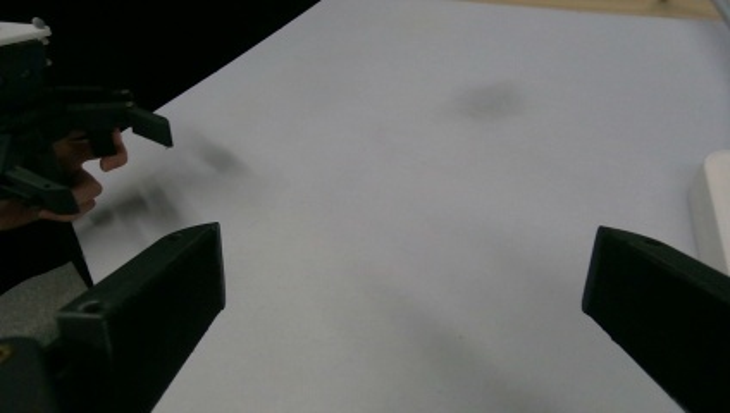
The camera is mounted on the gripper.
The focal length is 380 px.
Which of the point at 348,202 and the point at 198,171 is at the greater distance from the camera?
the point at 198,171
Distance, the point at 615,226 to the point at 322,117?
274 mm
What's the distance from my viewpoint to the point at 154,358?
67 mm
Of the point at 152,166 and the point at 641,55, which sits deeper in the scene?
the point at 152,166
